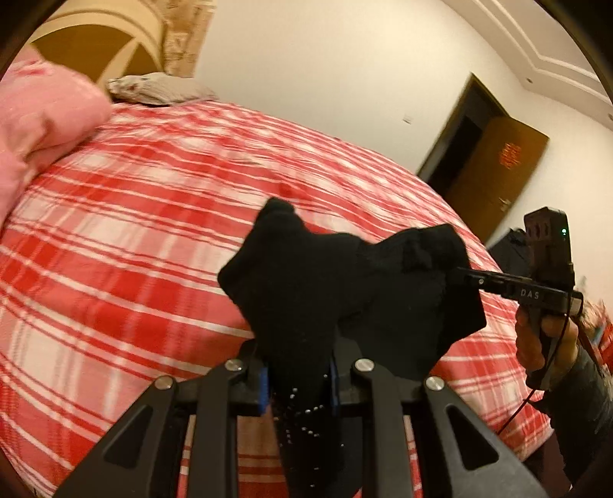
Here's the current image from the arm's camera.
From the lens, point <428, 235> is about 9 inches away.
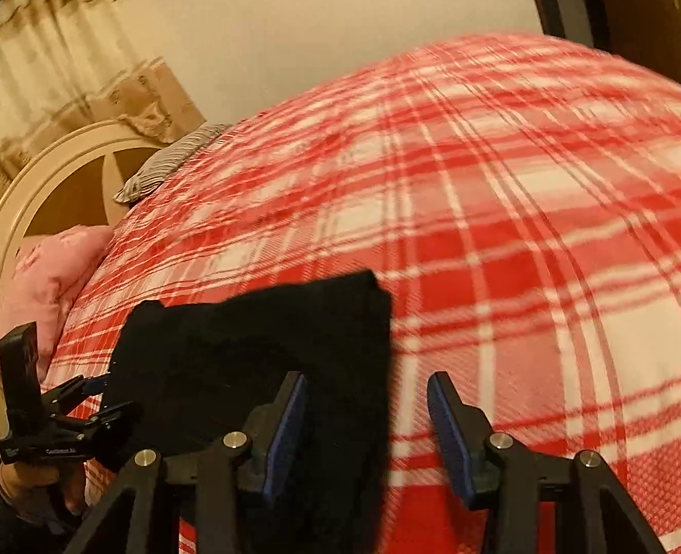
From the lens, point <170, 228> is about 23 inches away.
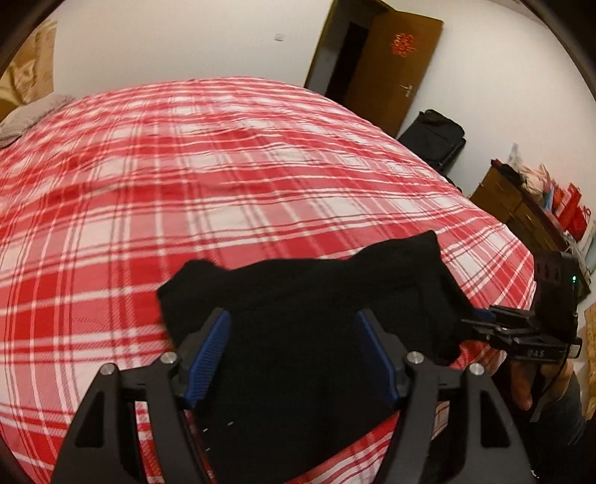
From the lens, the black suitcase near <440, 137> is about 66 inches away.
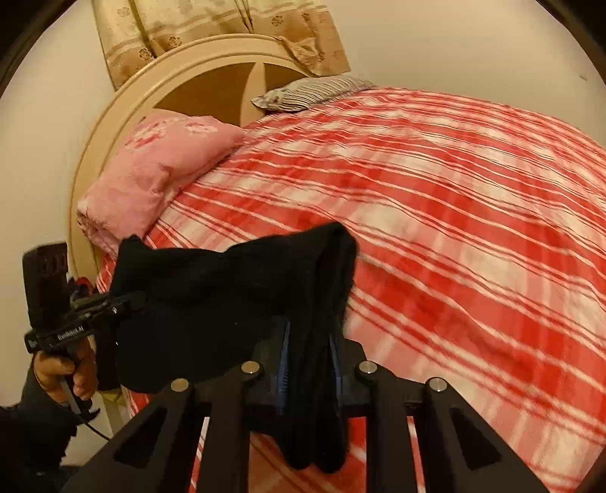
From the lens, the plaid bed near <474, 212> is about 11 inches away.
